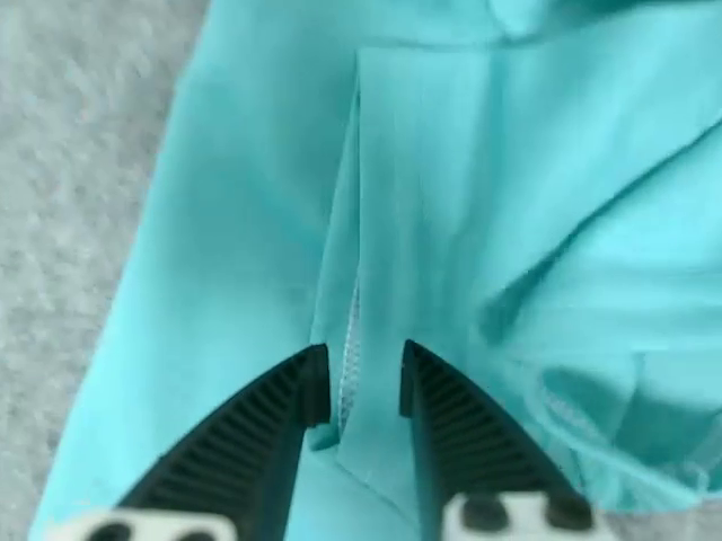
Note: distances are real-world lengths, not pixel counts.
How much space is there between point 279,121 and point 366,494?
106mm

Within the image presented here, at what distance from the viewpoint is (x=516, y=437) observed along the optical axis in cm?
9.3

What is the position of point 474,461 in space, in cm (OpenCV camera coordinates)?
(2.0, 3.3, 8.9)

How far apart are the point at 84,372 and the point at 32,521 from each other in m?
0.060

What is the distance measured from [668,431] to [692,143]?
7.0 cm

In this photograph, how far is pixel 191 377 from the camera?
15.7cm

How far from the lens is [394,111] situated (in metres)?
0.125

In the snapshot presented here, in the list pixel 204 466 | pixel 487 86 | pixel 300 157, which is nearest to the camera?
pixel 204 466

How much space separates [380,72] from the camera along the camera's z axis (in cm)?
13.0

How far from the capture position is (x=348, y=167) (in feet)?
0.424

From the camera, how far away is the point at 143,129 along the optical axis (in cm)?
14.8

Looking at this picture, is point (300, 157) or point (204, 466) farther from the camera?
point (300, 157)

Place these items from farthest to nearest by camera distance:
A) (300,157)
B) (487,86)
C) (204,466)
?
(300,157)
(487,86)
(204,466)

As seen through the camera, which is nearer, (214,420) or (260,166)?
(214,420)

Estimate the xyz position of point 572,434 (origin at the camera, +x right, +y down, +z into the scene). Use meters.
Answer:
(0.054, 0.041, 0.130)

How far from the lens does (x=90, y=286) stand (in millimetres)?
158

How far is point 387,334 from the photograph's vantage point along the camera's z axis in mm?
134

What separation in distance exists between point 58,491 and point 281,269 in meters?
0.109

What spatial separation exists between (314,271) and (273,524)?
0.070 meters

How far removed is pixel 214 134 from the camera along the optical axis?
145 mm

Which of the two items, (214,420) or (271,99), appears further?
(271,99)

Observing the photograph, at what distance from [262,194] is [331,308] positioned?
0.039 metres

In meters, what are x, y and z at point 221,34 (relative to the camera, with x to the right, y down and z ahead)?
(-0.038, -0.066, 0.141)
